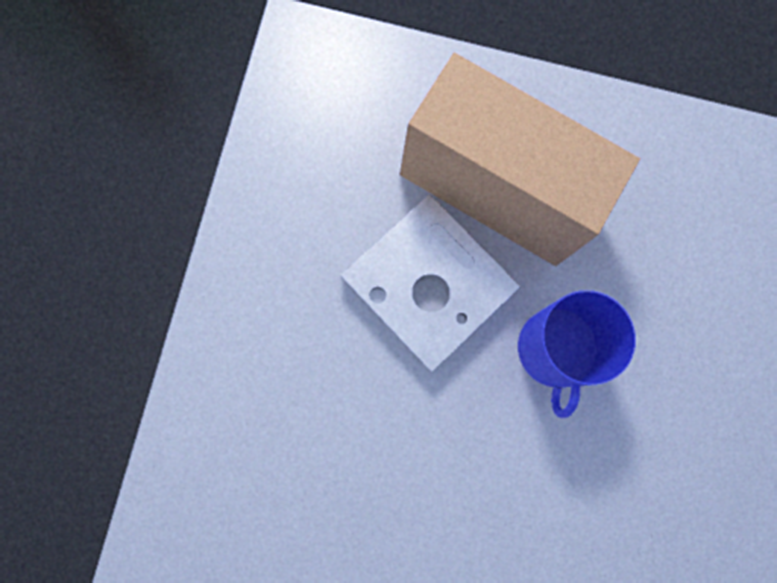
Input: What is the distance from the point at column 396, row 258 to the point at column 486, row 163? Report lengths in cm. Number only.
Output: 16
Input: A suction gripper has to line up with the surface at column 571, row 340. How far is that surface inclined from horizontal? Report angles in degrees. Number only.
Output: 0
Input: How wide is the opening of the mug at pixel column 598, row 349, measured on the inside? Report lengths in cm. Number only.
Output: 9
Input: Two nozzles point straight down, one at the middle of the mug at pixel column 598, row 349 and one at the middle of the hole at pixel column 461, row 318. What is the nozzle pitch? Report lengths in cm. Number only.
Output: 12
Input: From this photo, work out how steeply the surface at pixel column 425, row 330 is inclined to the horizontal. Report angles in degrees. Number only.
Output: 0
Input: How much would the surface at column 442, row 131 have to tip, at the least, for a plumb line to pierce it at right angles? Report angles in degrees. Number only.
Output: 1
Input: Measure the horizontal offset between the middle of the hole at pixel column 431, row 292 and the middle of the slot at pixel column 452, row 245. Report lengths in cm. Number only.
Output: 6
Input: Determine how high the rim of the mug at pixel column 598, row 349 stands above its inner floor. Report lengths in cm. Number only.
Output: 11
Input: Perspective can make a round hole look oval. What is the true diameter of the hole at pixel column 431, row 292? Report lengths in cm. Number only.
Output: 4
